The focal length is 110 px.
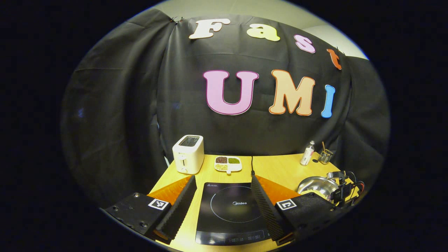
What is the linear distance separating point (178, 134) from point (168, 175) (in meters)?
0.322

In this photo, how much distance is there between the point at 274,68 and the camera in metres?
0.510

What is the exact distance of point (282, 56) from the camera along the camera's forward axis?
47.9 centimetres

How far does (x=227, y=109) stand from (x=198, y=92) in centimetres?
21.1

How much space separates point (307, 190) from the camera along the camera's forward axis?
12.33 inches

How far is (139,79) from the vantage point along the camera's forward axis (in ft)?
1.530

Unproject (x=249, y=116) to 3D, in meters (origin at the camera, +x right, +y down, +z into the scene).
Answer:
(0.151, -0.075, 0.628)

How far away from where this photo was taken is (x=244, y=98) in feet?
1.959

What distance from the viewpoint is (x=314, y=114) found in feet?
1.911

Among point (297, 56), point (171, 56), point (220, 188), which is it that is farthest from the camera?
point (171, 56)

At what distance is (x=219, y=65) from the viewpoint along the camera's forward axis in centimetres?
55.1

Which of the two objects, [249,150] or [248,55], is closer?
[248,55]

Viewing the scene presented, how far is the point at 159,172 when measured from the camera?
2.364ft

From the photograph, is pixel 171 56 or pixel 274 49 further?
pixel 171 56

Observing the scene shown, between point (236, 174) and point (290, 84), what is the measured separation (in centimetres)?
64.5

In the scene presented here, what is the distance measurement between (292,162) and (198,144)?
622 mm

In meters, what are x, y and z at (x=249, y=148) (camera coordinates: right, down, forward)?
(0.164, 0.150, 0.704)
